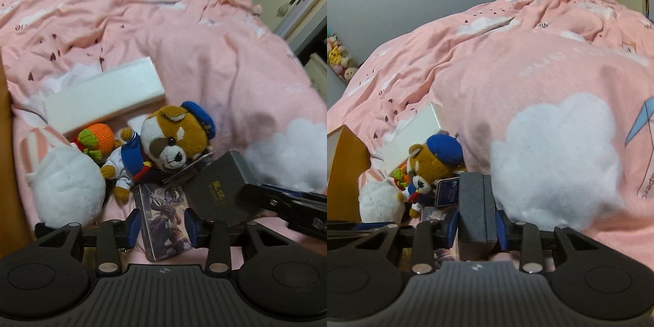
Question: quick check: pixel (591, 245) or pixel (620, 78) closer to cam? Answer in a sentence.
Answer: It looks like pixel (591, 245) is nearer.

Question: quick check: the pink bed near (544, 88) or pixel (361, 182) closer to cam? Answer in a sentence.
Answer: It looks like the pink bed near (544, 88) is nearer.

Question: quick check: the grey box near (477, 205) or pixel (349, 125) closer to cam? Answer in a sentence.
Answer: It looks like the grey box near (477, 205) is nearer.

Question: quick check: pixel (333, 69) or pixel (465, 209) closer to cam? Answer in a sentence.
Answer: It looks like pixel (465, 209) is nearer.

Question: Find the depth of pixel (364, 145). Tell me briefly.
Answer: Maybe 35.1 centimetres.

